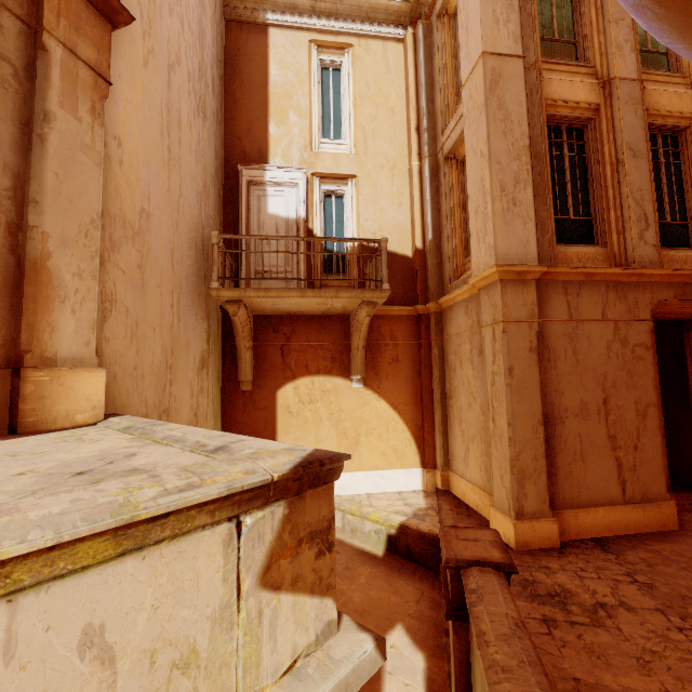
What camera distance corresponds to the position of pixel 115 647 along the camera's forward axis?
1.06m

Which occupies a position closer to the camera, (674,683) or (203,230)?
(674,683)

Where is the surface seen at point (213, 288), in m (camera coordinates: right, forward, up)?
(-2.53, 6.60, 1.10)

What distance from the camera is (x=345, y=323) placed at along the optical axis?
889 cm

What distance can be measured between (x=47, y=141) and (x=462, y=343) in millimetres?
7247

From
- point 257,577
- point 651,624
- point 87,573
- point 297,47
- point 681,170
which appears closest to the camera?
point 87,573

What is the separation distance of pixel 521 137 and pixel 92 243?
6816 millimetres

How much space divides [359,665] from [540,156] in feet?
25.5

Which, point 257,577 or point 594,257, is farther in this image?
point 594,257

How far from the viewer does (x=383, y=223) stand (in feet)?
30.6

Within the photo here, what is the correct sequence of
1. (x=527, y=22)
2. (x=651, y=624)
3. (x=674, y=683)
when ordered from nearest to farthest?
(x=674, y=683), (x=651, y=624), (x=527, y=22)

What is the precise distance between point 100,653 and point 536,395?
243 inches

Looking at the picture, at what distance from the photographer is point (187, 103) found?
21.7ft

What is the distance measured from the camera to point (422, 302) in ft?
29.4

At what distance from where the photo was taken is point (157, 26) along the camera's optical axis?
5.46m

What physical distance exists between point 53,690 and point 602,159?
31.4ft

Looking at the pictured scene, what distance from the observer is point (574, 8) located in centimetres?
733

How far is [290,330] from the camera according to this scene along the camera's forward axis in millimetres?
8688

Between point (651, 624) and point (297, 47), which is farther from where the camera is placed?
point (297, 47)

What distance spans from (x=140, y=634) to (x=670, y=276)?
350 inches

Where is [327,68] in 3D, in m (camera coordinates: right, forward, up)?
(-0.55, 10.02, 8.03)

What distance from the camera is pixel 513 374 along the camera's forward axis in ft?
18.9

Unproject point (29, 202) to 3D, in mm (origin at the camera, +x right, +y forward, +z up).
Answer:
(-2894, 3166, 1311)
